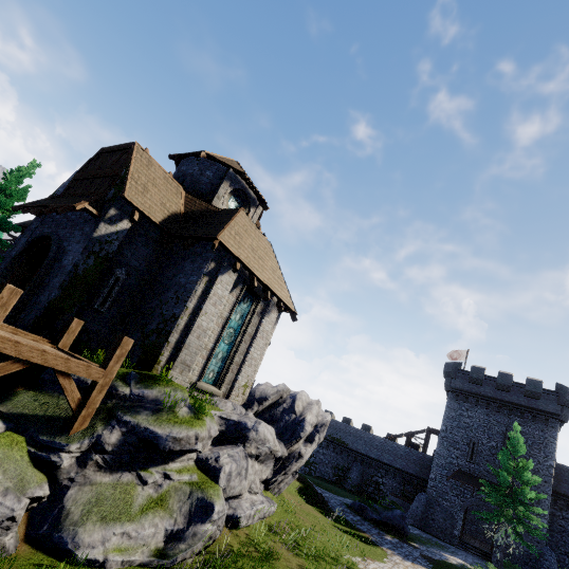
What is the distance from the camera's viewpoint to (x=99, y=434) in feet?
30.0

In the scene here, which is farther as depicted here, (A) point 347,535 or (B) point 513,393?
(B) point 513,393

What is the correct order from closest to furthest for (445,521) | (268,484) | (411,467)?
(268,484) < (445,521) < (411,467)

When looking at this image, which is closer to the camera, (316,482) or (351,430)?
(316,482)

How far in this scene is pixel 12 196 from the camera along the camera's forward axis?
2268 cm

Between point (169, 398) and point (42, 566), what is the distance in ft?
14.7

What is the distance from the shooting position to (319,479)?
38263mm

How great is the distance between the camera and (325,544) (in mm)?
14897

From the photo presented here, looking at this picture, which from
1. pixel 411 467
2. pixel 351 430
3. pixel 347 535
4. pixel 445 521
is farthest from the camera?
pixel 351 430

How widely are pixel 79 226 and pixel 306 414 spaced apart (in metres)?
13.5

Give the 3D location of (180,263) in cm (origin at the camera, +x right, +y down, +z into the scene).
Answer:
(-448, -85, 1496)

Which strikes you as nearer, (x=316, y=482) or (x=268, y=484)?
(x=268, y=484)

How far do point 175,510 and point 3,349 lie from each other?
610 cm

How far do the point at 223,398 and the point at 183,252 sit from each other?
691 cm

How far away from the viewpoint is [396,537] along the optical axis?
864 inches

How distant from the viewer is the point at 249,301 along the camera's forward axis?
16.6m

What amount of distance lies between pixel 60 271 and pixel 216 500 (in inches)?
383

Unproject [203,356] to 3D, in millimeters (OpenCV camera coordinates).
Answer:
(-3419, 3105, 14411)

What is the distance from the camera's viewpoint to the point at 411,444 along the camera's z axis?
41439 millimetres

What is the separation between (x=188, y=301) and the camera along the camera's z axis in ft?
44.3

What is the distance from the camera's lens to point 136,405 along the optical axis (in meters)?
10.2

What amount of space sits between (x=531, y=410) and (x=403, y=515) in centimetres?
1767

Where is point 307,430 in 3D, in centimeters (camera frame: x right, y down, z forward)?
(117, 751, 1687)
